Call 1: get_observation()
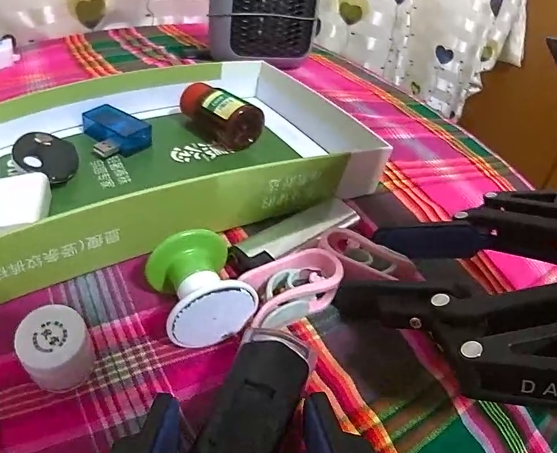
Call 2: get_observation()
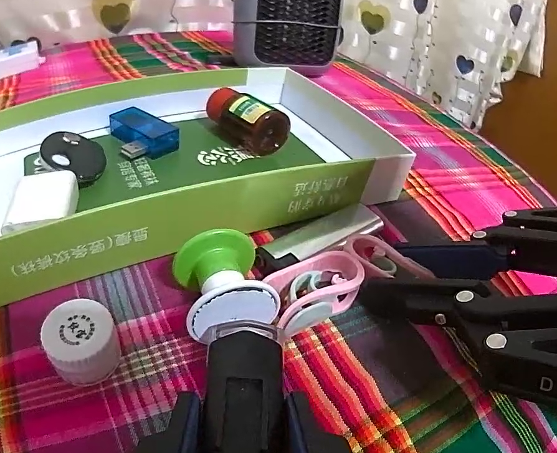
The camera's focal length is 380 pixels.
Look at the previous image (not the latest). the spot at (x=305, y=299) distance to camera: 0.148 meters
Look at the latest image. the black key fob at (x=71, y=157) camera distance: 0.189 meters
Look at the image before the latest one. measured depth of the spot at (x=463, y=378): 0.101 meters
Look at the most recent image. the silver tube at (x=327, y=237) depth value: 0.185 meters
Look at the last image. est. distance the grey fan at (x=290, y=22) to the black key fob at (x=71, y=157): 0.270 meters
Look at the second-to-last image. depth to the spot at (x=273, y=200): 0.191 meters
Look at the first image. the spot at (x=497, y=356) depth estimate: 0.094 meters
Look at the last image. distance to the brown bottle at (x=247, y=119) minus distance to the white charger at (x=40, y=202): 0.080 meters
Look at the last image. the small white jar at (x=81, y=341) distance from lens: 0.109 meters
